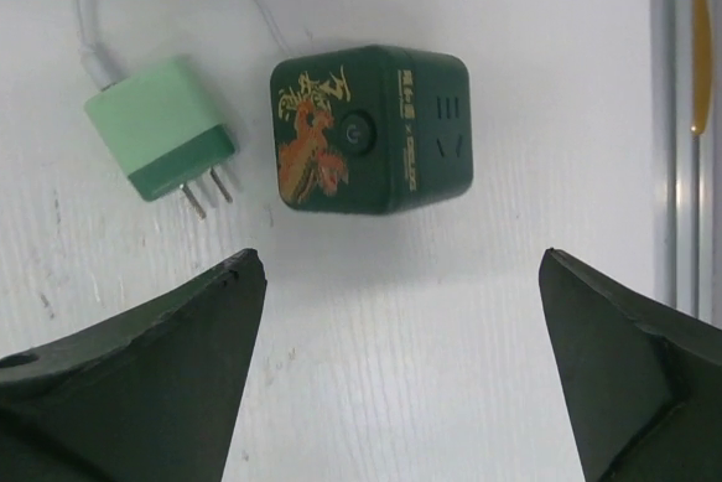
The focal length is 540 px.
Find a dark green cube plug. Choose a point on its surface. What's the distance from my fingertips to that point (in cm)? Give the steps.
Where the fingertips would meet: at (404, 258), depth ≈ 14.9 cm
Dark green cube plug: at (373, 134), depth ≈ 17.1 cm
Forward = object depth - fingertip depth = 17.1 - 14.9 = 2.2 cm
Right of the fingertips ≈ -1.0 cm
Down from the fingertips ≈ -3.7 cm
Total distance = sqrt(forward^2 + right^2 + down^2) = sqrt(2.2^2 + (-1.0)^2 + (-3.7)^2) = 4.4 cm
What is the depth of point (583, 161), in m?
0.27
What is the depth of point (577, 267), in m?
0.12
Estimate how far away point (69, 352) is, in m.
0.08
